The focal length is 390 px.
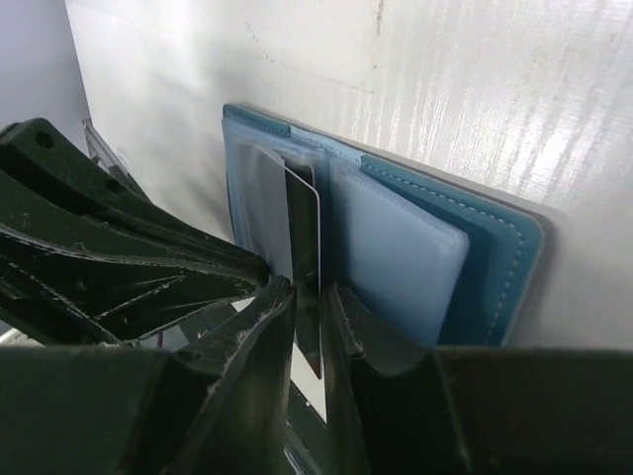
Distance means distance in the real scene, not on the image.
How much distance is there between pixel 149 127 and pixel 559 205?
0.325 metres

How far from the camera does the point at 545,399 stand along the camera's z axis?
0.099 ft

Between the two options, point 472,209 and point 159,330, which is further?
point 159,330

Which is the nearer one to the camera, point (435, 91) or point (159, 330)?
point (435, 91)

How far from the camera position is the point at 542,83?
80 mm

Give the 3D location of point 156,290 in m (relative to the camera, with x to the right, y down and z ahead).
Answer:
(-0.075, 0.026, 0.183)

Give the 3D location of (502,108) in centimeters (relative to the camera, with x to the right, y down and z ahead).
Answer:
(4.3, -2.9, 8.7)

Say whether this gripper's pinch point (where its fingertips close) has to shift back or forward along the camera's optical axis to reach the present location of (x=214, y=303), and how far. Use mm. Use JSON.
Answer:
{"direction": "forward", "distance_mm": 40}

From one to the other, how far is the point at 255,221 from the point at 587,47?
14.1 cm

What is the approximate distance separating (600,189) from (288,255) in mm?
107

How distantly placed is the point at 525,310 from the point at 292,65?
0.377ft

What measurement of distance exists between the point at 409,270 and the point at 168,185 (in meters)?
0.271

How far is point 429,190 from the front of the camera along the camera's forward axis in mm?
106

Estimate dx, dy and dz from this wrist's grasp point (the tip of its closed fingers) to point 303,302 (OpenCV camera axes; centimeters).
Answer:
(-0.2, 0.8, 0.2)

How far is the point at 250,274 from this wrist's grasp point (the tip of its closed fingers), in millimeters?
42

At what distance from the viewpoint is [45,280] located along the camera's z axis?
0.163m

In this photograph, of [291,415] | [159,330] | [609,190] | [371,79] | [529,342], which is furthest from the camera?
[291,415]

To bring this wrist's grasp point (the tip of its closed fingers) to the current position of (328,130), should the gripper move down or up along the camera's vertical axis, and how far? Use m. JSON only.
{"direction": "up", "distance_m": 0.056}

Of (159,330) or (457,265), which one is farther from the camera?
(159,330)

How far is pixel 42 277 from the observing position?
163mm

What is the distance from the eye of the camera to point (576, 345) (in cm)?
8.7

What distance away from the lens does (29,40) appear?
1.797 feet

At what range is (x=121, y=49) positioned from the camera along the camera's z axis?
1.115 feet

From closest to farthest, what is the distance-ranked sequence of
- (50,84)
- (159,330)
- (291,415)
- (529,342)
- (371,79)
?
(529,342)
(371,79)
(159,330)
(291,415)
(50,84)

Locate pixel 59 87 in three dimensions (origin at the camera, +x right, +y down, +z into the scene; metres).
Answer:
(-0.394, -0.227, 0.595)

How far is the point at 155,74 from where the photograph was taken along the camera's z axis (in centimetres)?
28.0

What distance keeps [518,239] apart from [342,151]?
0.208 feet
